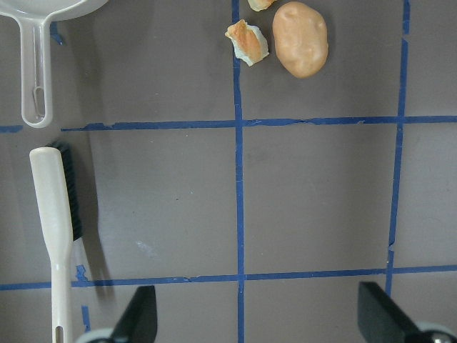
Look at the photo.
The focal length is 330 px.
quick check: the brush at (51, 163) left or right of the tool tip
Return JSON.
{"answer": "left"}

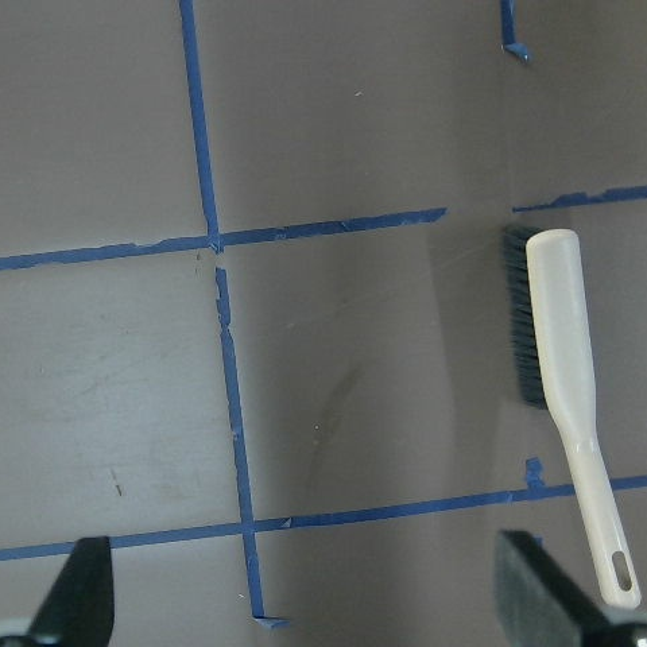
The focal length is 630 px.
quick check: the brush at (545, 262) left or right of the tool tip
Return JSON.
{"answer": "right"}

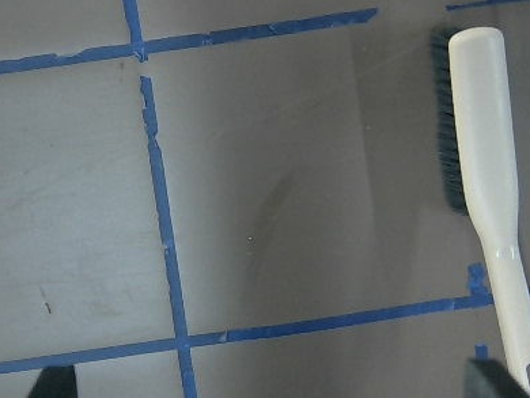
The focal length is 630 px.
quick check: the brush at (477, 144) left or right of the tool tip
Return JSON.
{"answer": "right"}

